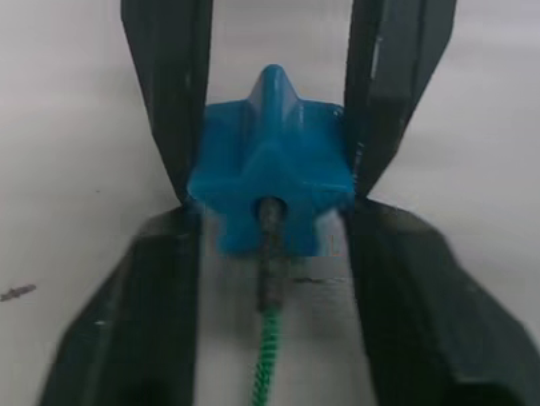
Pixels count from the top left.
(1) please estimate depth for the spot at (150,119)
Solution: 98 millimeters
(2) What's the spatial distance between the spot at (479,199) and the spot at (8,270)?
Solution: 107 millimeters
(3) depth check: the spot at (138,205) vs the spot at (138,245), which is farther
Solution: the spot at (138,205)
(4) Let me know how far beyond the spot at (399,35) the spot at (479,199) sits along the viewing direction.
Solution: 40 millimeters
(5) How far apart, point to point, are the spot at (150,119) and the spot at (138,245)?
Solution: 31 millimeters
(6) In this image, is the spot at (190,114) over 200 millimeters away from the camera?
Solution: nope
